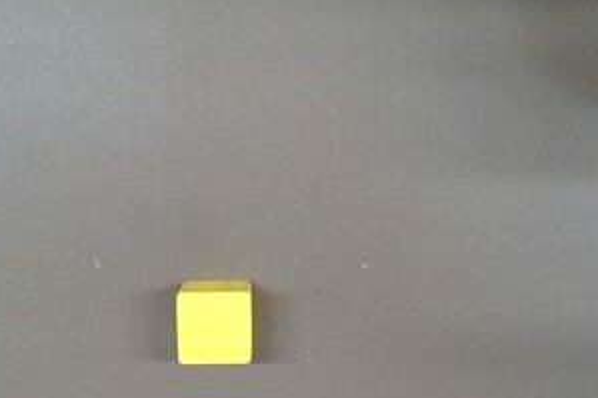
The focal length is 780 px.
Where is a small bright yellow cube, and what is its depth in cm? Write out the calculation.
Pixel: (215, 309)
Opposite edges: (177, 323), (251, 323)
Apparent size = 251 - 177 = 74 px
Actual size ~ 4.9 cm
Distance = focal length * actual size / apparent size = 780 * 4.9 / 74 = 51.6 cm
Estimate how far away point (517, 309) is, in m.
0.56
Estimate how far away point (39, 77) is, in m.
0.54
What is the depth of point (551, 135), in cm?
53.2
